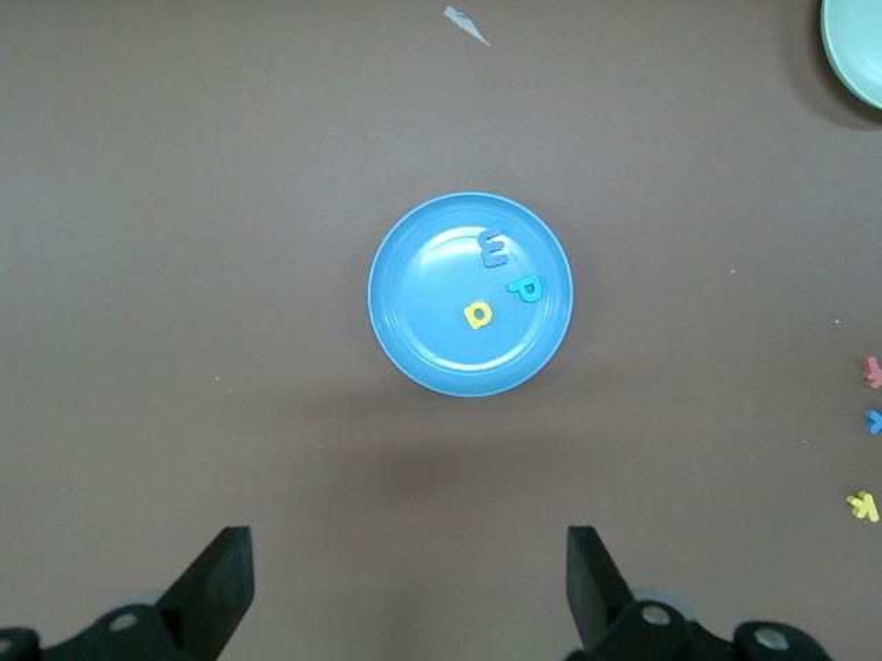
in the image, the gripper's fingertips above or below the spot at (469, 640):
above
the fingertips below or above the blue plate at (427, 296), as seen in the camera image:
below
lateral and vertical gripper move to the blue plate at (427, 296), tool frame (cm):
1 left, 7 up
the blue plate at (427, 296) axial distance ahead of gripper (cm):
38
